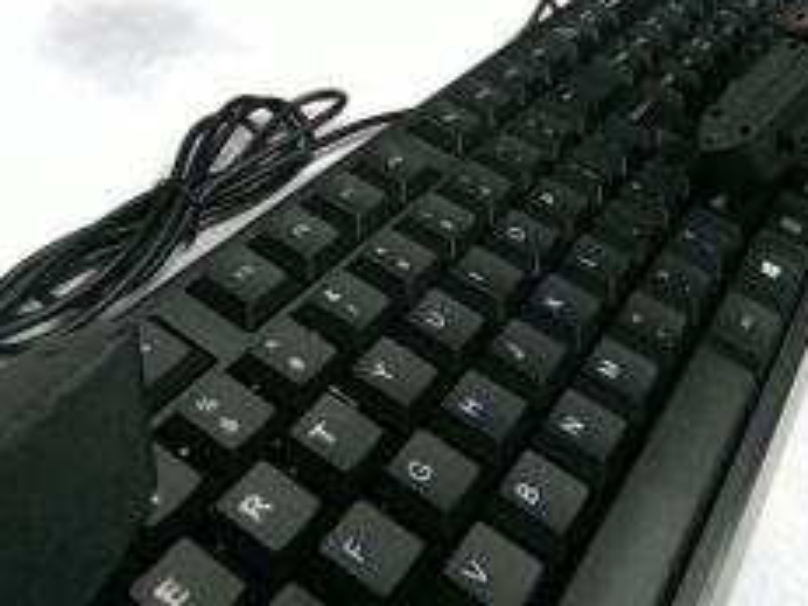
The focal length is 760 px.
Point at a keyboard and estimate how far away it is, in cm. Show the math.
Position in the image: (473, 355)
Edge pixels: (184, 270), (751, 483)
Size in pixels = sqrt((751 - 184)**2 + (483 - 270)**2) = 606 px
True size ~ 13.0 cm
Distance from the camera = focal length * true size / size in pixels = 760 * 13.0 / 606 = 16.3 cm
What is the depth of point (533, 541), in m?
0.138
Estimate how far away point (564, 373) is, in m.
0.166
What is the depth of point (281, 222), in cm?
17.9
